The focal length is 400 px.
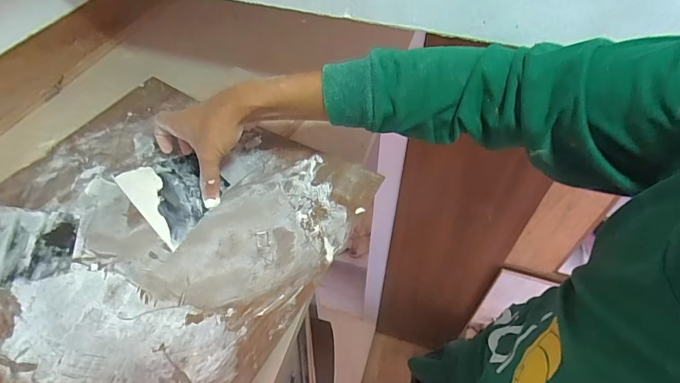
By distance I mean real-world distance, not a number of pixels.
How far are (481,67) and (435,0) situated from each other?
0.287ft

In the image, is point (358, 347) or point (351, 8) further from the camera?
point (358, 347)

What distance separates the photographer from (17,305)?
389 millimetres

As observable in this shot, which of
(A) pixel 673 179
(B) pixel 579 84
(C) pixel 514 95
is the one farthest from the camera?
(C) pixel 514 95

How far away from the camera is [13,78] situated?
0.554 metres

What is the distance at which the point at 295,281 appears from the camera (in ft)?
1.355

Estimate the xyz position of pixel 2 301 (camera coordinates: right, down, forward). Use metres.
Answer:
(-0.331, 0.107, 0.391)

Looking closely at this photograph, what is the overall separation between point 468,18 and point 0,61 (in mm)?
600

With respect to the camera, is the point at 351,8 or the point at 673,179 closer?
the point at 673,179

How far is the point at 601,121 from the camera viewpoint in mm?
306

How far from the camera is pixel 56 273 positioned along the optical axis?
41.1 centimetres

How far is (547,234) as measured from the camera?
4.398 ft

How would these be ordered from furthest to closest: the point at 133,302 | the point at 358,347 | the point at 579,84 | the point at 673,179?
the point at 358,347
the point at 133,302
the point at 579,84
the point at 673,179

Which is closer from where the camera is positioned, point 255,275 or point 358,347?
point 255,275

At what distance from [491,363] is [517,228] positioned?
1.149m

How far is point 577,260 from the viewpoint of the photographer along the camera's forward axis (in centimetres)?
135.2

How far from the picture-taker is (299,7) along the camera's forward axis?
0.445m

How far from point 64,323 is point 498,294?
60.48 inches

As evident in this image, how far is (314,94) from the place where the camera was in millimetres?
409

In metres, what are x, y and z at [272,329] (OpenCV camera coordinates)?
(-0.065, 0.133, 0.384)

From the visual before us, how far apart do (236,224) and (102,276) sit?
0.468 feet

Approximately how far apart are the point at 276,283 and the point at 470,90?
0.269m

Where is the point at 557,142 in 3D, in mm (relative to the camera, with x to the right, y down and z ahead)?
(188, -42, 344)
